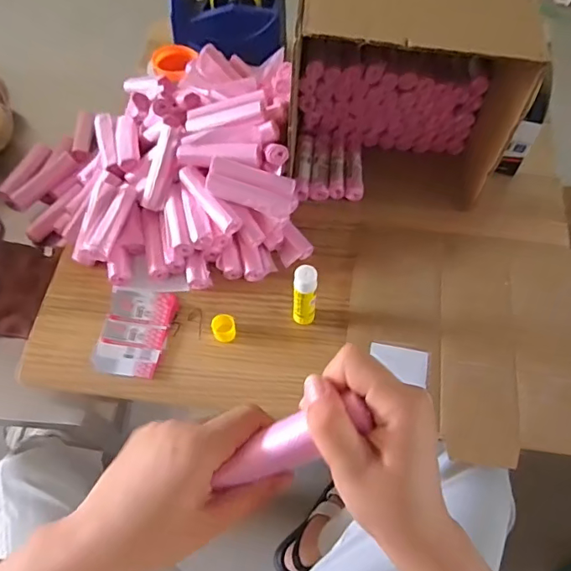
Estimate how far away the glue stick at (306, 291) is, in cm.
65.0
